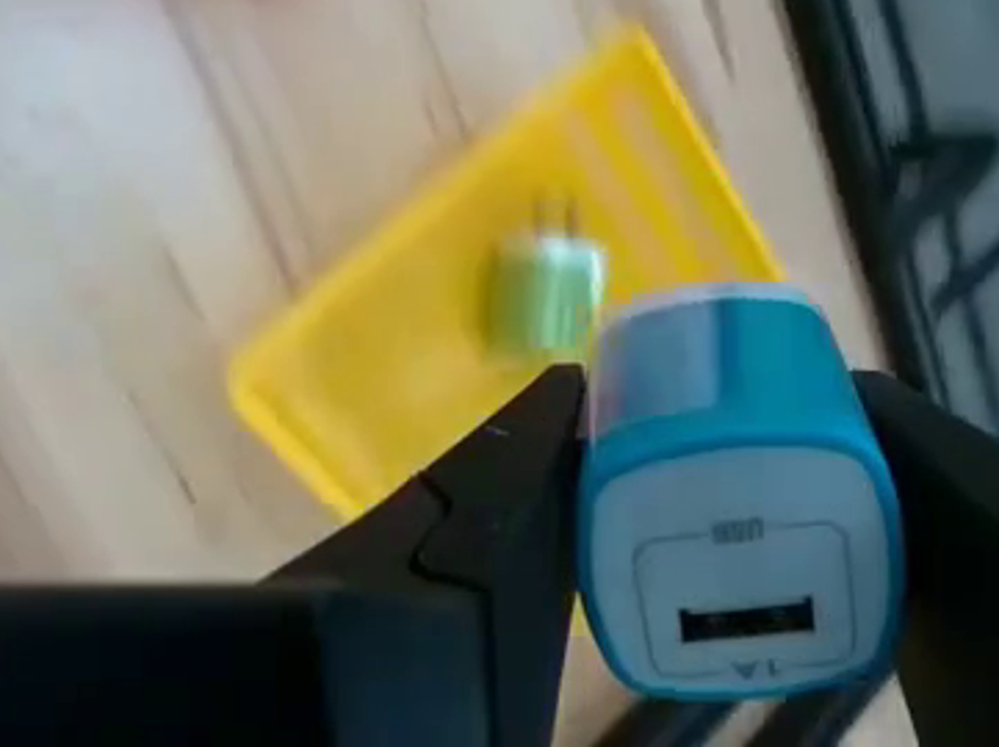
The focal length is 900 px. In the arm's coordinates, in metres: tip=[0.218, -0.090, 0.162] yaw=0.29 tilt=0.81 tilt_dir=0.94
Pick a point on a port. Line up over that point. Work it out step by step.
Port: pixel (762, 621)
Spot straight below the gripper: (263, 366)
Offset right in the image ≈ -0.016 m (measured in the arm's xy plane; from this camera angle, the point appears right of the landing spot)
Offset up in the image ≈ -0.017 m
Image right, in the arm's axes = (cos(yaw), sin(yaw)) = (cos(0.29), sin(0.29)) = (0.958, 0.286)
Image up, in the arm's axes = (-sin(yaw), cos(yaw)) = (-0.286, 0.958)
Move = offset right × image right + offset up × image up = -0.016 × (0.958, 0.286) + (-0.017) × (-0.286, 0.958) = (-0.010, -0.021) m
New position = tip + move = (0.218, -0.090) + (-0.010, -0.021) = (0.208, -0.111) m
Distance to move = √((-0.010)² + (-0.021)²) = 0.023 m
Lined up to begin with (within 0.02 m)? 0.023 ≥ 0.02, so no
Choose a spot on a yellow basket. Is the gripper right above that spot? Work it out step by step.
Yellow basket: pixel (369, 377)
Spot straight below the gripper: (263, 366)
Offset right in the image ≈ 0.032 m
Offset up in the image ≈ -0.004 m
Image right, in the arm's axes = (cos(yaw), sin(yaw)) = (cos(0.29), sin(0.29)) = (0.958, 0.286)
Image up, in the arm's axes = (-sin(yaw), cos(yaw)) = (-0.286, 0.958)
Move = offset right × image right + offset up × image up = 0.032 × (0.958, 0.286) + (-0.004) × (-0.286, 0.958) = (0.032, 0.005) m
New position = tip + move = (0.218, -0.090) + (0.032, 0.005) = (0.250, -0.085) m
Distance to move = √(0.032² + 0.005²) = 0.032 m
Lined up (within 0.02 m)? 0.032 ≥ 0.02, so no
